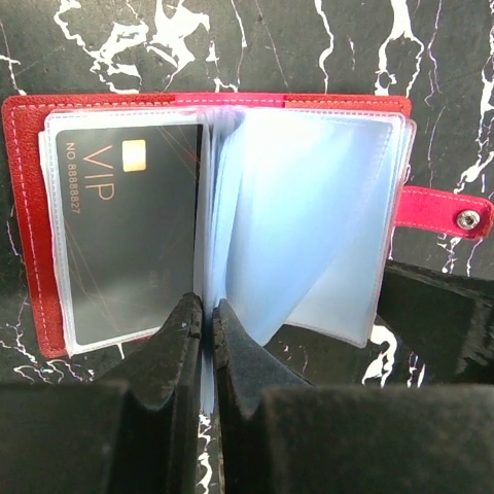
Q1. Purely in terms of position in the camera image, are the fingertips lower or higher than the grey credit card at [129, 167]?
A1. lower

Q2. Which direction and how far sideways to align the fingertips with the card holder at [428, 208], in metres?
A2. right: 0.101 m

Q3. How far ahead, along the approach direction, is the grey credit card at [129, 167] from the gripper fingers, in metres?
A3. approx. 0.047 m

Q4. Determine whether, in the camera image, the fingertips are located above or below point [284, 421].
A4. above

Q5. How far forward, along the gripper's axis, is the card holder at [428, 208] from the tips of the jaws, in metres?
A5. approx. 0.063 m

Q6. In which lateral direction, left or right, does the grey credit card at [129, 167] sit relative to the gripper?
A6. left

